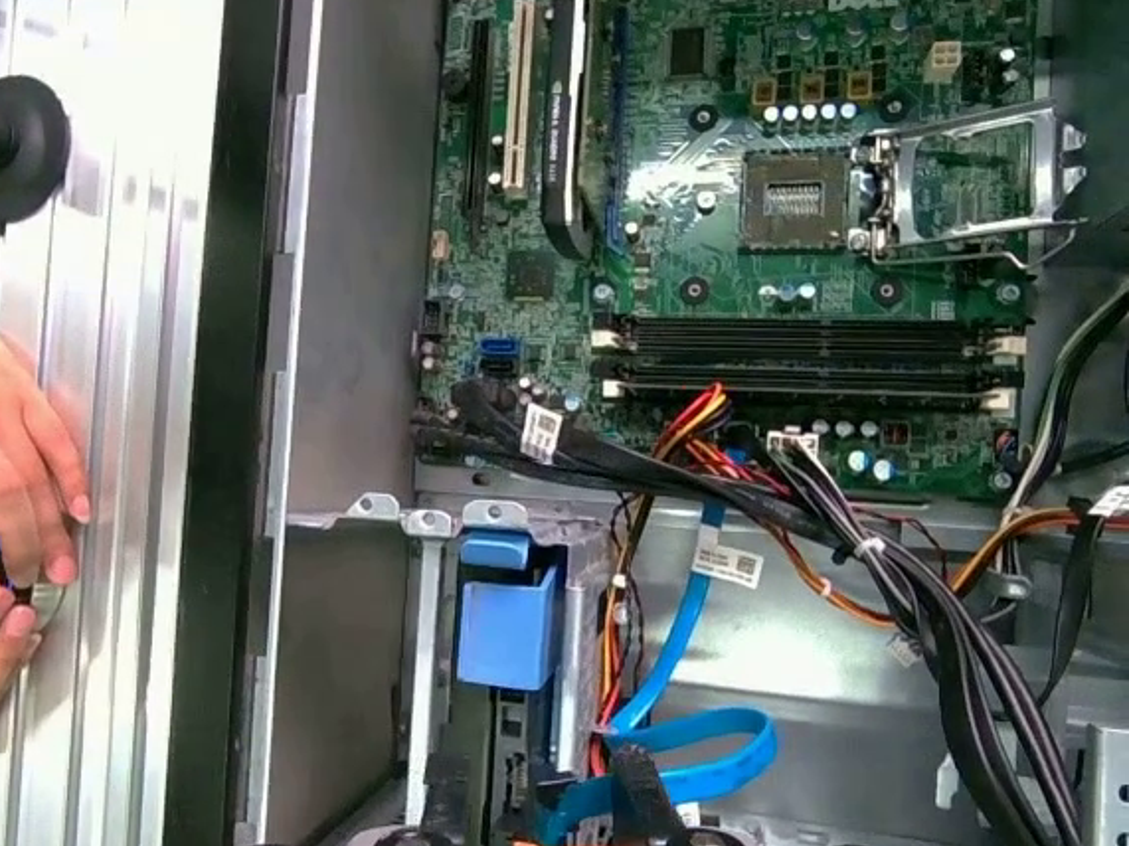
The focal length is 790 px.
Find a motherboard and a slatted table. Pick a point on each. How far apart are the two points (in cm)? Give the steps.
Motherboard: pixel (754, 218), depth ≈ 32.4 cm
Slatted table: pixel (103, 372), depth ≈ 42.8 cm
Offset in the image plane ≈ 32.6 cm
Depth offset = 42.8 − 32.4 = 10.4 cm
Total distance = √(offset in the image plane² + depth offset²) = √(32.6² + 10.4²) = 34.2 cm
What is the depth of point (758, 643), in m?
0.334
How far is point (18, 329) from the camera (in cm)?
44.5
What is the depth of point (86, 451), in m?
0.429
